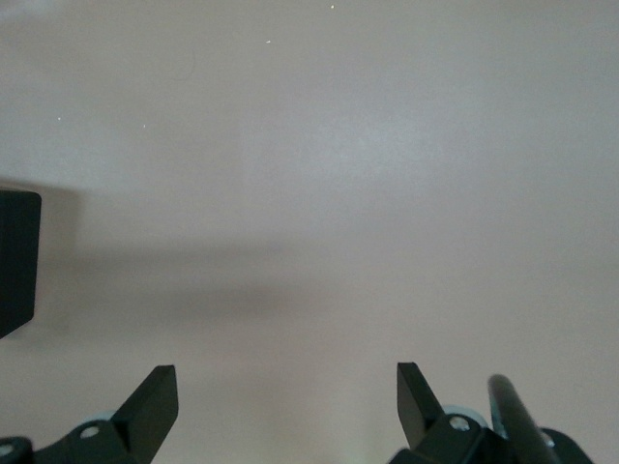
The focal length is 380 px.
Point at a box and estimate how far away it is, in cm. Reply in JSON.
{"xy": [14, 257], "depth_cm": 57.3}
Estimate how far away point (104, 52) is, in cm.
59.8
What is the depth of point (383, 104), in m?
0.608
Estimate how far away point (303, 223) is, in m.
0.631
